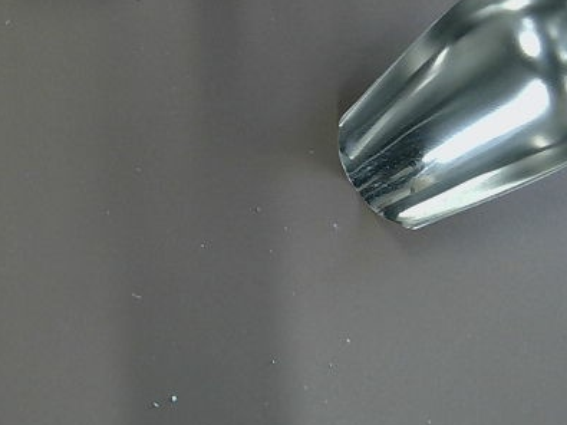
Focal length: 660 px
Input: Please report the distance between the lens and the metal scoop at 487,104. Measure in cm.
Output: 33.1 centimeters from the camera.
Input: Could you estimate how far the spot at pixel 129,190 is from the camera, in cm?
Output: The depth is 37.6 centimeters.
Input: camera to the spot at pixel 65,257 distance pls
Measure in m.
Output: About 0.381 meters from the camera.
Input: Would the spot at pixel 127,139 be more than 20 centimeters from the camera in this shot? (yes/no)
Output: Yes.
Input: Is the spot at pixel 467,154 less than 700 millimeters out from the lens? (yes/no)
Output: Yes.
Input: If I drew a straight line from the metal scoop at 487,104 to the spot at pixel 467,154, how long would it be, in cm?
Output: Looks like 2.7 centimeters.
